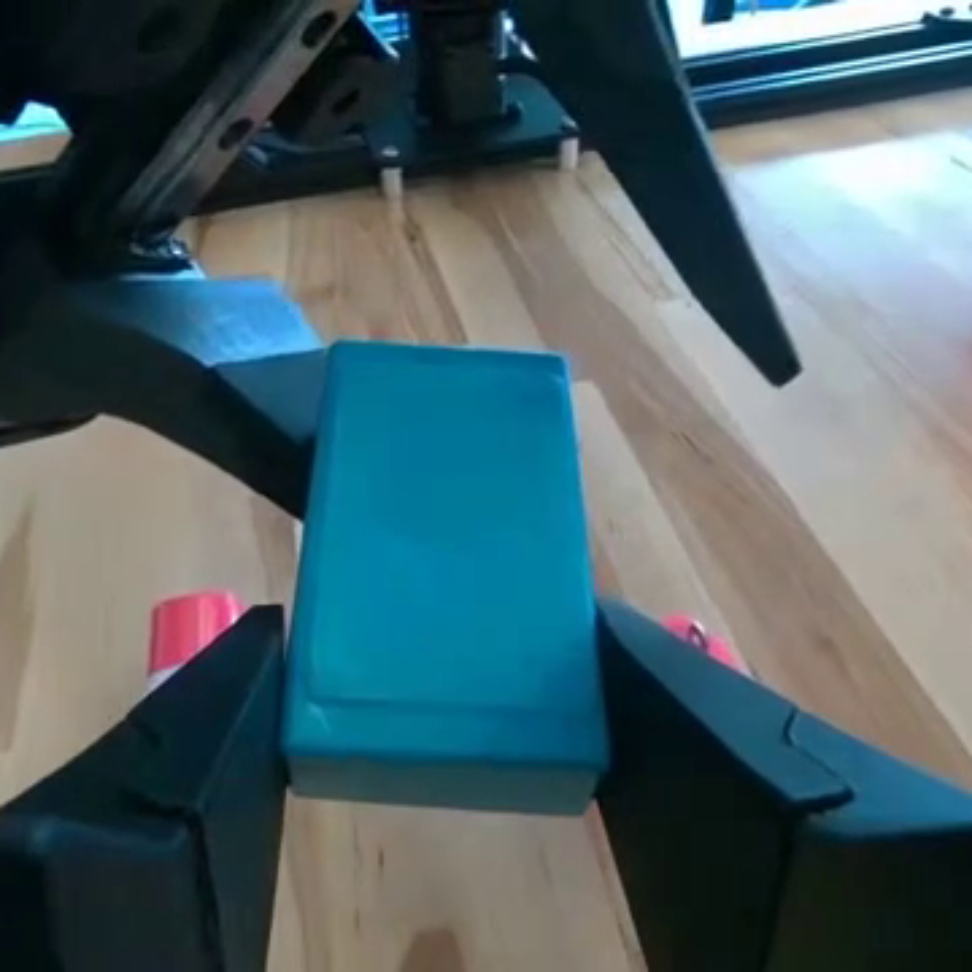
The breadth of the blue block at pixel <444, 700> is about 32 mm.
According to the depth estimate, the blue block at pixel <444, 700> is 90 mm from the camera.
